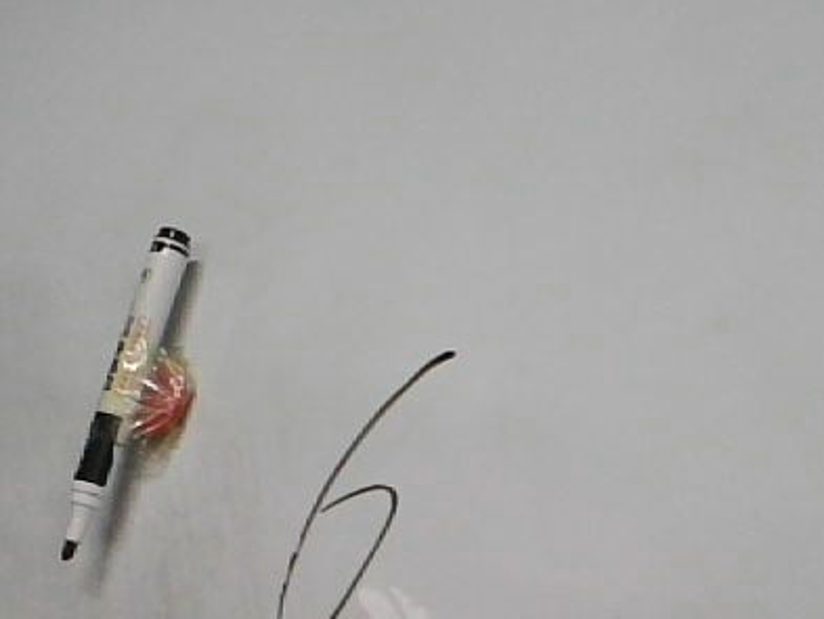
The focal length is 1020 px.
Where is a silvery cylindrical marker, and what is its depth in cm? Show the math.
Pixel: (139, 347)
Edge pixels: (68, 558), (177, 229)
Size in the image = sqrt((177 - 68)^2 + (558 - 229)^2) = 347 px
Actual size: about 13.8 cm
Depth = focal length * actual size / size in the image = 1020 * 13.8 / 347 = 40.6 cm
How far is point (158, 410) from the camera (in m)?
0.41
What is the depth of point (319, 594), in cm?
35.0
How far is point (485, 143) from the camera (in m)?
0.36
